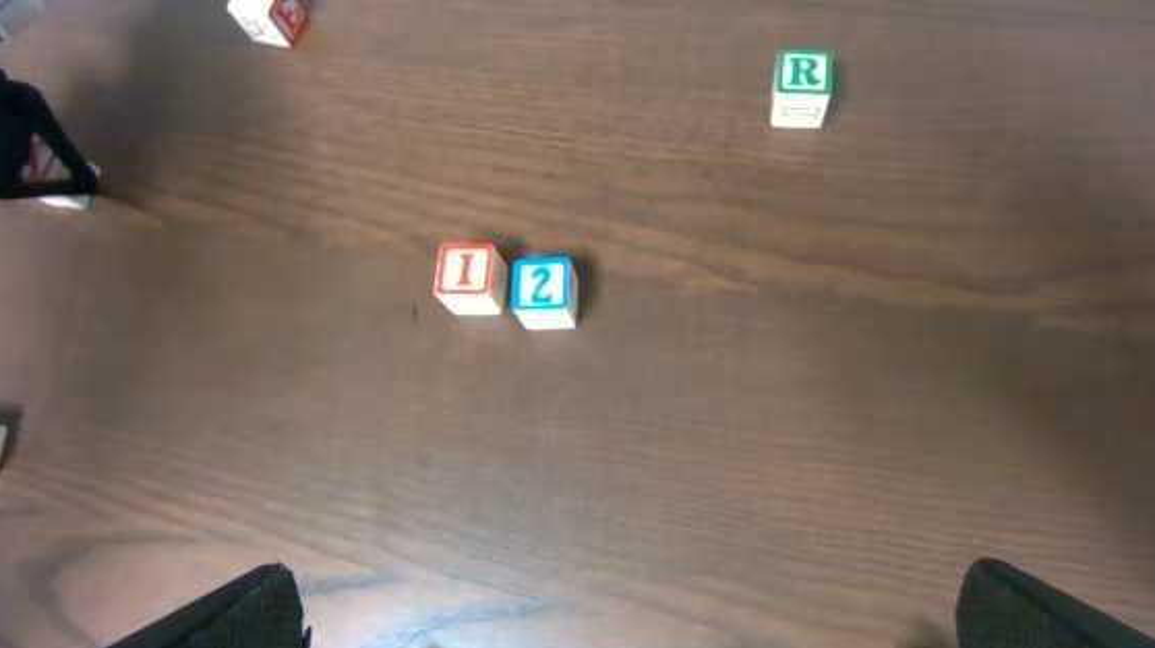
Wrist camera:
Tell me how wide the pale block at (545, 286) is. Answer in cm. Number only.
3.5
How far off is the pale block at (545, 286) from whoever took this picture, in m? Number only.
0.351
